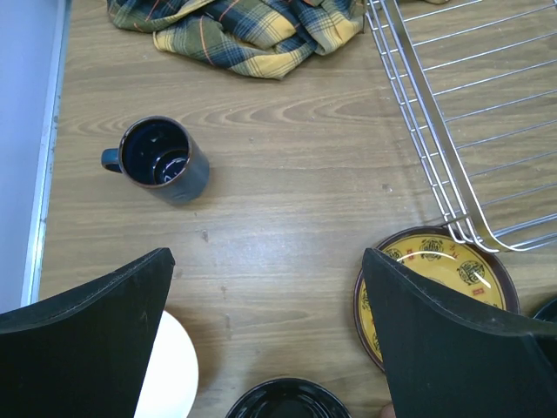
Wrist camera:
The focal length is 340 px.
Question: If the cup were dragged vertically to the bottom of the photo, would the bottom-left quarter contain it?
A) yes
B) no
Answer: A

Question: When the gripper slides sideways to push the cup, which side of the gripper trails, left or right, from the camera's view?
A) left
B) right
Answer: B

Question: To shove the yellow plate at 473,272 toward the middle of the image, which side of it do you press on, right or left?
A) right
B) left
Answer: A

